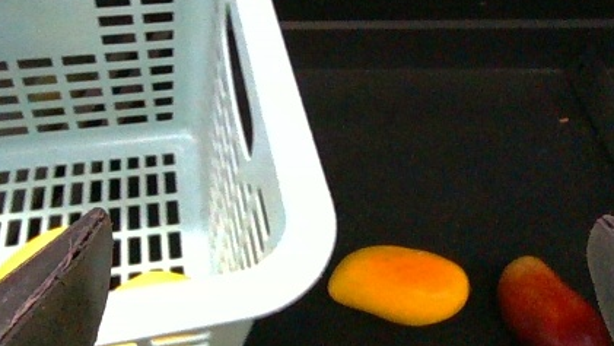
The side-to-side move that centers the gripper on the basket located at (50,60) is 18.5 centimeters left.
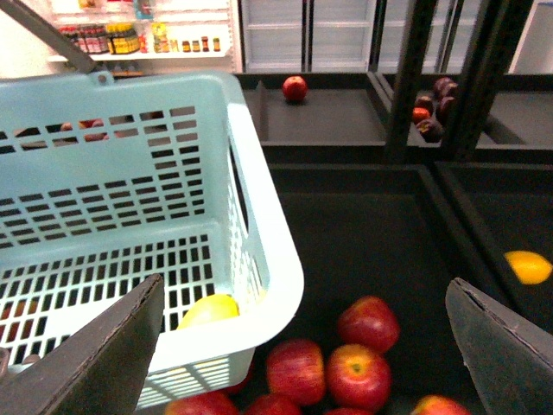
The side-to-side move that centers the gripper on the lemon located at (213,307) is 7.3 centimeters left.
